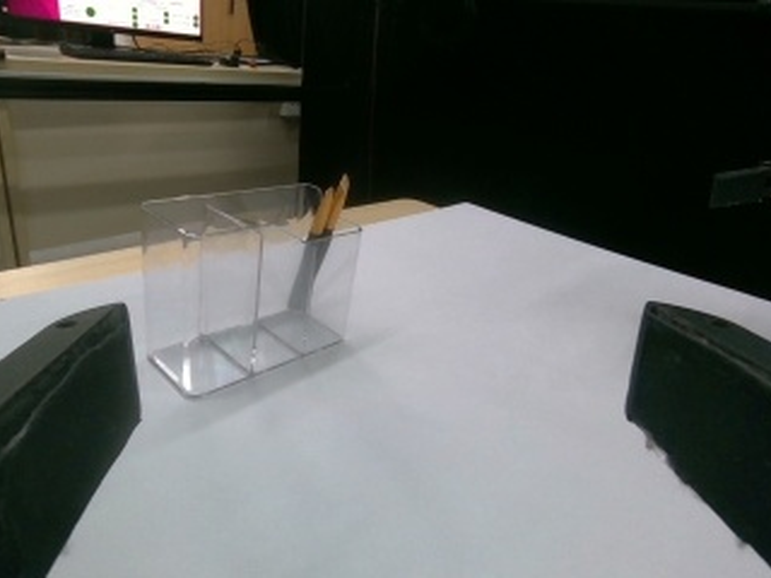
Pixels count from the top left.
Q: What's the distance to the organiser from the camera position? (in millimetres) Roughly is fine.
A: 291
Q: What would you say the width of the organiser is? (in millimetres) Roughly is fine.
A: 131
